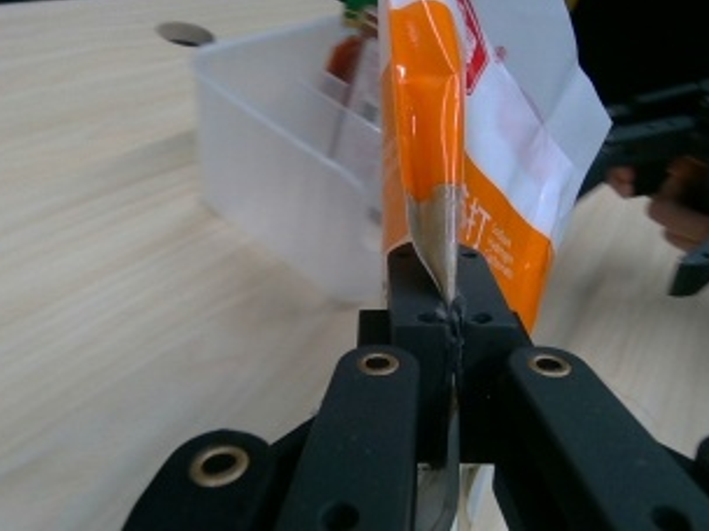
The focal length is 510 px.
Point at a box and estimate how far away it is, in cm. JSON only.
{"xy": [295, 192], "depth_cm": 25.1}
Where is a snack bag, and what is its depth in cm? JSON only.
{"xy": [495, 115], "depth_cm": 14.6}
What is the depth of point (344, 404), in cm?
6.4
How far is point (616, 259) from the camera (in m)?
0.408
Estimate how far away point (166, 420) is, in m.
0.214
